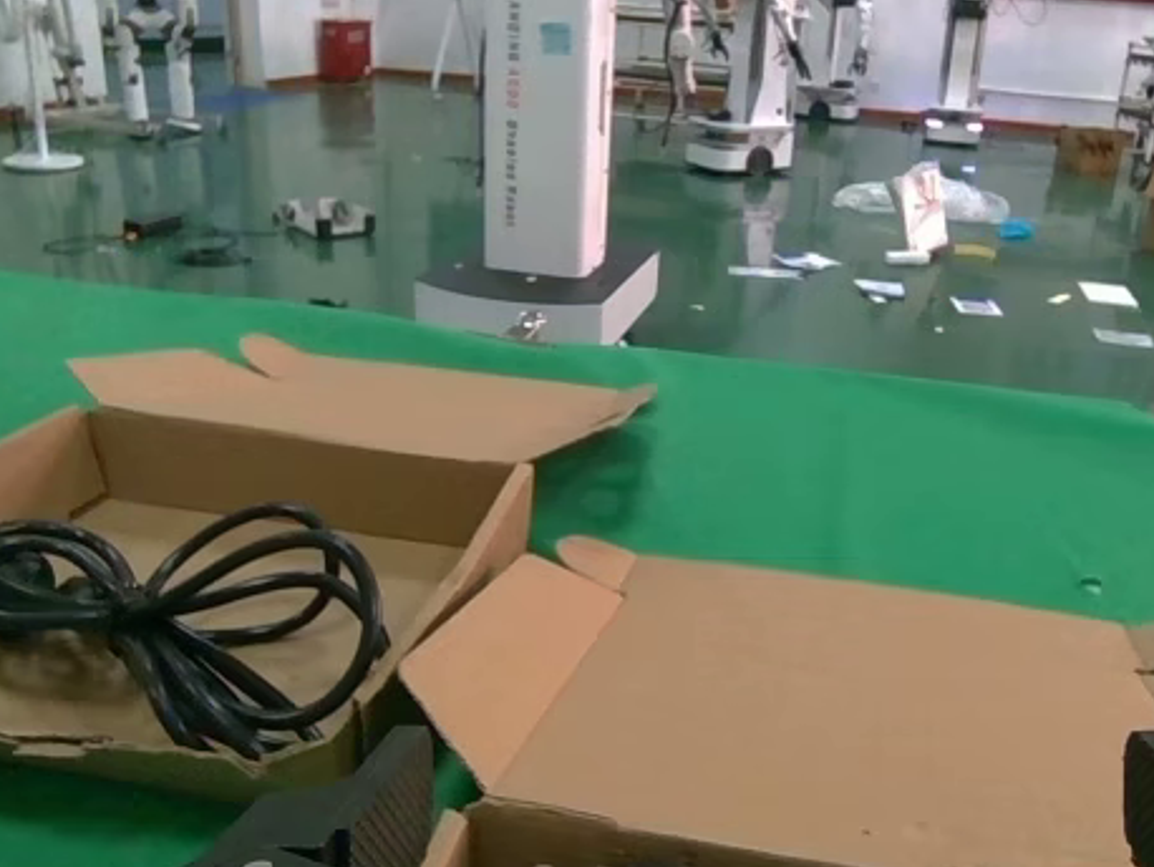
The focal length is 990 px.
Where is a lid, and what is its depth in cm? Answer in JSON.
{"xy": [386, 407], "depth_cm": 62.9}
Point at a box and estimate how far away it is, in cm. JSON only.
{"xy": [409, 457], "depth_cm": 50.7}
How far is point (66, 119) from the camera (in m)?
5.311
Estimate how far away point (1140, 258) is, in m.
4.442
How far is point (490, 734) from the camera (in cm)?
32.6
